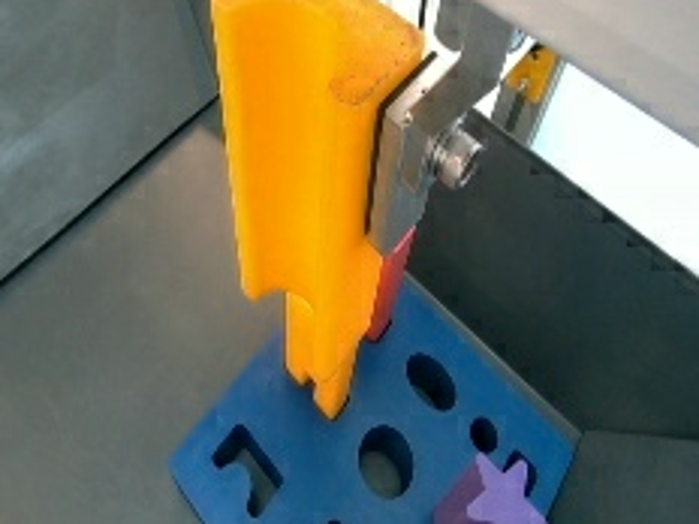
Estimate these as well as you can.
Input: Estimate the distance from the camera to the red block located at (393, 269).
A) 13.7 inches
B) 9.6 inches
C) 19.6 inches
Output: A
